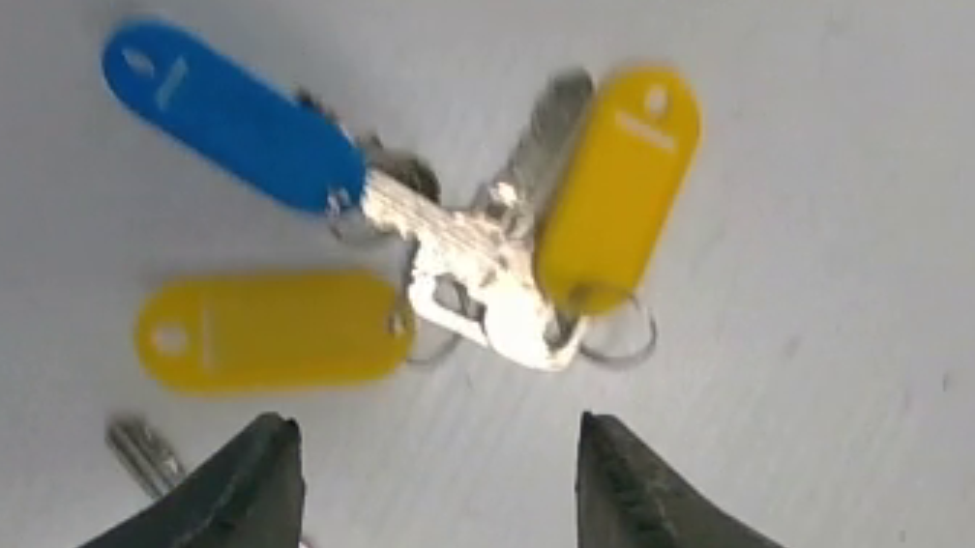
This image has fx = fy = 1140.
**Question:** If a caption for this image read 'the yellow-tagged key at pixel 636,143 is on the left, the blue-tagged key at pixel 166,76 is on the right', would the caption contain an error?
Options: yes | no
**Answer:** yes

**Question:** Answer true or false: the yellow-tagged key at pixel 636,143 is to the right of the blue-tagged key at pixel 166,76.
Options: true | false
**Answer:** true

